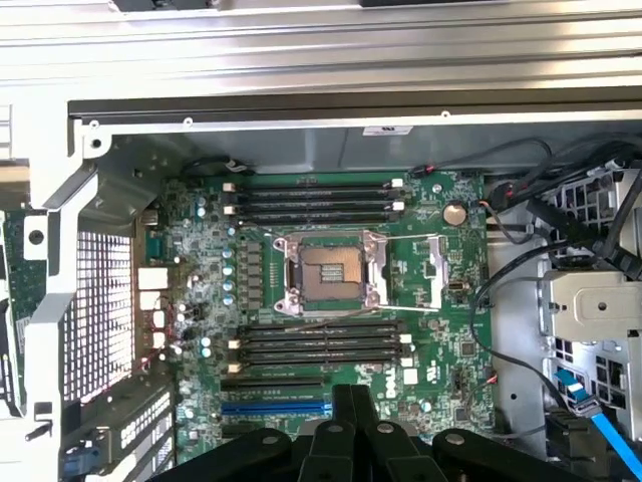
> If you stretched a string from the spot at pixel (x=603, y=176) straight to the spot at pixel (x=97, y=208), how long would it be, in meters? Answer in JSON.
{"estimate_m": 0.359}
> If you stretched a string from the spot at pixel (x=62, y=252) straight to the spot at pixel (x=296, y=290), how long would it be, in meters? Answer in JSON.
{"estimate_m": 0.186}
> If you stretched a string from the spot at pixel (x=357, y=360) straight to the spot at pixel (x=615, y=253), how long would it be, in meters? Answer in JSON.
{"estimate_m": 0.215}
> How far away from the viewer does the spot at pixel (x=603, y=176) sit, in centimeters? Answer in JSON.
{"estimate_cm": 29.6}
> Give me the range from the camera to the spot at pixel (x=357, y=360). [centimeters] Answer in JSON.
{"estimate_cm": 35.2}
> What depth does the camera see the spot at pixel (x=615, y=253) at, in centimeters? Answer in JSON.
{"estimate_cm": 27.7}
